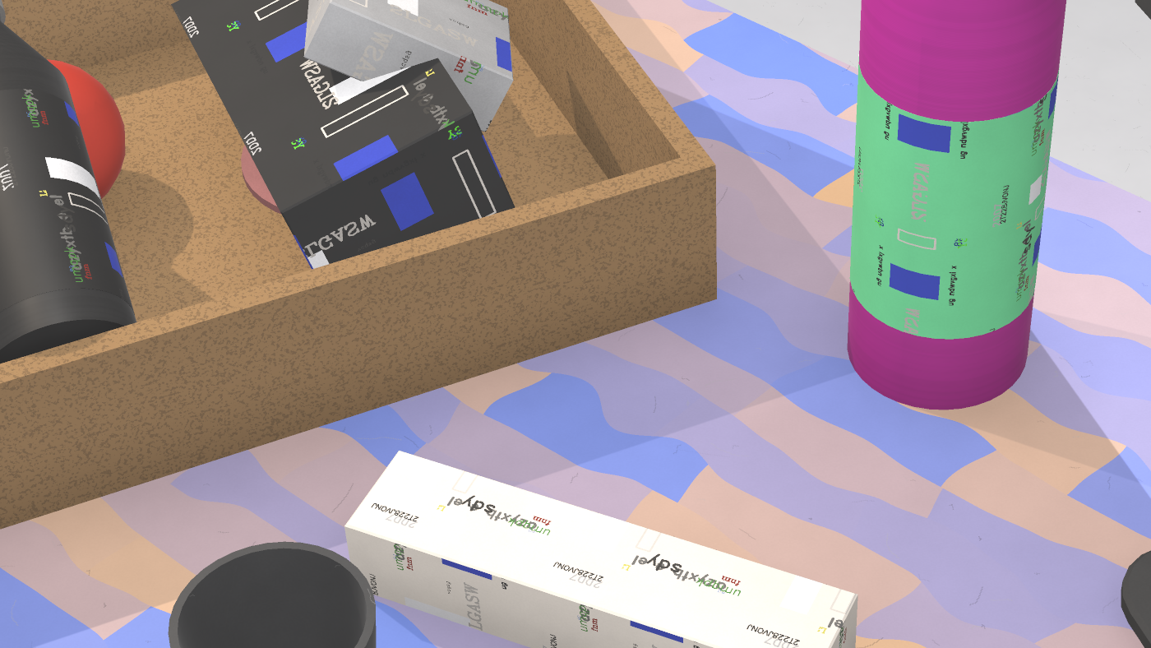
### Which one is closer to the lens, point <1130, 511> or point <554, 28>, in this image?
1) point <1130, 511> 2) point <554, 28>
1)

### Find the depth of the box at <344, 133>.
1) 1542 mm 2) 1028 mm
2)

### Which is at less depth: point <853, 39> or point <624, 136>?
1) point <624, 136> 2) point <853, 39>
1)

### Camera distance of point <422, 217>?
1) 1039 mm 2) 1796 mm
1)

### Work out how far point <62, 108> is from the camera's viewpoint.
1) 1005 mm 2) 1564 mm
1)

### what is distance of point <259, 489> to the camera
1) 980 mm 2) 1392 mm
1)

